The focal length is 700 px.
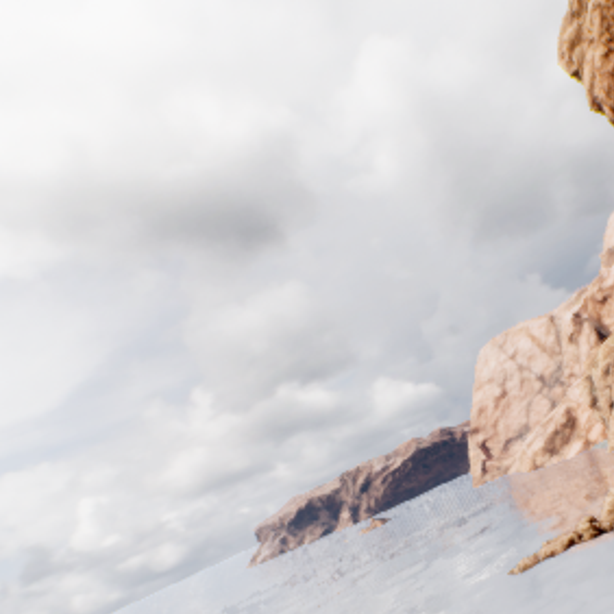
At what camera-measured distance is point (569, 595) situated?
35.5 meters

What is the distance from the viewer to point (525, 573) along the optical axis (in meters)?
45.3

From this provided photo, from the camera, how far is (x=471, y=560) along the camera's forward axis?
2359 inches

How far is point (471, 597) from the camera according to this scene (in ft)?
151

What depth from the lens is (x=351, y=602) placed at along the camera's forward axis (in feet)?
225
